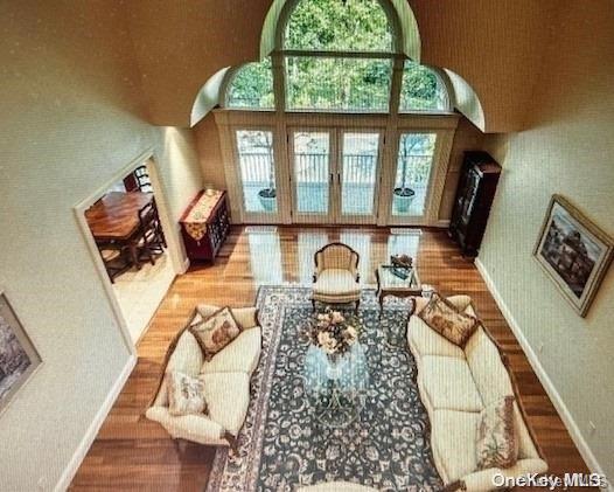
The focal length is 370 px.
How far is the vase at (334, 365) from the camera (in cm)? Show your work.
Edges: (334, 354), (332, 380)
Real size: about 30.4 cm
Size in the image = sqrt((334 - 332)^2 + (380 - 354)^2) = 26 px
Distance from the camera = focal length * real size / size in the image = 370 * 30.4 / 26 = 432.6 cm
